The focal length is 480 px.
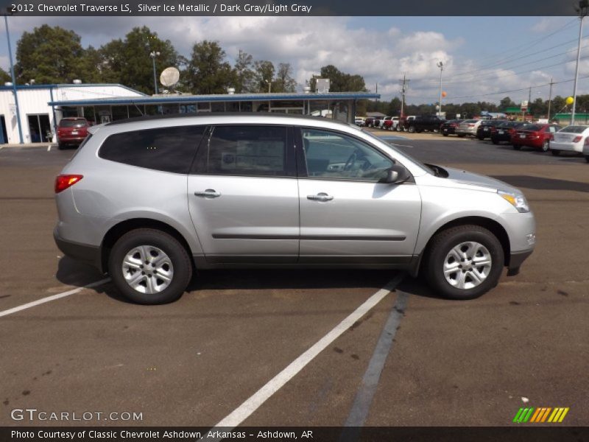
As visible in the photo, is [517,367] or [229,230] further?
[229,230]

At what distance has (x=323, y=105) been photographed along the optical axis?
107 feet

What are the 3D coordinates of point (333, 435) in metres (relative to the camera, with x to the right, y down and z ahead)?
(0.23, 1.25, 2.78)

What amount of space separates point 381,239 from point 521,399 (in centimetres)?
183

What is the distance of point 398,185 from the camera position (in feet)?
14.6

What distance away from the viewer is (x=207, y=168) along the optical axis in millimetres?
4473

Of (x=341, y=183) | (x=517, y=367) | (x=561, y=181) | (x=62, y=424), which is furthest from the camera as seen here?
(x=561, y=181)

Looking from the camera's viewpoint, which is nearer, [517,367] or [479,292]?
[517,367]

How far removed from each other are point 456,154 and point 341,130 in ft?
67.8

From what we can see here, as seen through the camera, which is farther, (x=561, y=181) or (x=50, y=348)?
(x=561, y=181)

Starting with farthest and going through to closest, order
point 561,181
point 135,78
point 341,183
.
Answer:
1. point 135,78
2. point 561,181
3. point 341,183

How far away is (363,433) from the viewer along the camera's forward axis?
9.16ft

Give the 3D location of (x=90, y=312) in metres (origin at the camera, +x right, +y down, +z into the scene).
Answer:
(-1.91, 0.86, 4.46)

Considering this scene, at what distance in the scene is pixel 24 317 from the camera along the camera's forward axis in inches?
171

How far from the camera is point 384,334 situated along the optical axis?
401cm

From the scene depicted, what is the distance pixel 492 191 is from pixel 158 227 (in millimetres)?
3227

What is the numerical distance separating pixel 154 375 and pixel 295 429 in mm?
1157

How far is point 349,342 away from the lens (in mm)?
3891

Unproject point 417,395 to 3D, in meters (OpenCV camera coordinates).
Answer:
(0.81, 1.15, 3.16)

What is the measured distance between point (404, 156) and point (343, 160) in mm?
618

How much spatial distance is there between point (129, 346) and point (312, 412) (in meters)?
1.67

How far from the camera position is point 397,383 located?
3297mm

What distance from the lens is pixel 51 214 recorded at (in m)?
8.86
